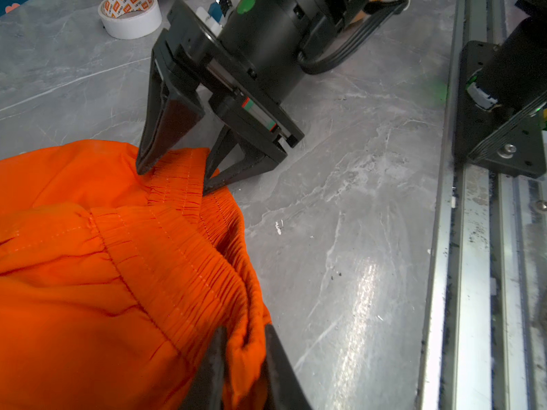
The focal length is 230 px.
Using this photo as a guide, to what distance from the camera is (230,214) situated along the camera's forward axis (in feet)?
0.63

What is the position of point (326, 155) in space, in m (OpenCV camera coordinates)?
(0.053, -0.048, 0.252)

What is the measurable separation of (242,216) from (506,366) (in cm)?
20.6

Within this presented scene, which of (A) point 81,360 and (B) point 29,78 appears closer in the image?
(A) point 81,360

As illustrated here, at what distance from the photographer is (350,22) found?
0.481ft

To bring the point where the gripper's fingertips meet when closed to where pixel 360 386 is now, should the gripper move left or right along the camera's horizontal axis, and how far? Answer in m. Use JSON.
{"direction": "right", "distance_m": 0.070}

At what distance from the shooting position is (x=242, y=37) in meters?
0.13

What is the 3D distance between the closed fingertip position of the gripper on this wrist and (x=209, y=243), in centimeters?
7.5

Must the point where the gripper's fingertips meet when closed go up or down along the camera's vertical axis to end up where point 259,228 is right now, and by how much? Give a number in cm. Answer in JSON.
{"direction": "up", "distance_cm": 3.2}

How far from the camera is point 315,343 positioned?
0.17 m

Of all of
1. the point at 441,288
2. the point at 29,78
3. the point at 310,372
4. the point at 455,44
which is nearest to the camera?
the point at 310,372

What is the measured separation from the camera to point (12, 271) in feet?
0.45

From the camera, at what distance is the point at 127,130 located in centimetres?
24.8

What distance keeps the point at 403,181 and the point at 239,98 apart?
0.614ft

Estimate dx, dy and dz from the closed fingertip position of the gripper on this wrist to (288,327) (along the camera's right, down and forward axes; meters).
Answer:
(0.023, 0.034, 0.081)

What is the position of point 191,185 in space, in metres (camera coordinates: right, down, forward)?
(-0.073, -0.016, 0.192)

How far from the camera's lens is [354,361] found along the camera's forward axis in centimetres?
16.9

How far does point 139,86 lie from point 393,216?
1.083 feet

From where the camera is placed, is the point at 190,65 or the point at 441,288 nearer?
the point at 190,65

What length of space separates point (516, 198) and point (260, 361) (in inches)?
11.15

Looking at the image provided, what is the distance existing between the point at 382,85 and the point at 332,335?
282 mm

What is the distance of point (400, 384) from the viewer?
0.543 ft

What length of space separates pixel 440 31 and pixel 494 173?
0.24m

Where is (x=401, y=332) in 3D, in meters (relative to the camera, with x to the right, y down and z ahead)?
(0.092, 0.088, 0.180)

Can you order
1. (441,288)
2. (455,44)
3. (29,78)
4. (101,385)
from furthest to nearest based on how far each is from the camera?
1. (455,44)
2. (29,78)
3. (441,288)
4. (101,385)

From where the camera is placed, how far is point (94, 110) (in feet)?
0.85

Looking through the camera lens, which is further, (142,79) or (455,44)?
(455,44)
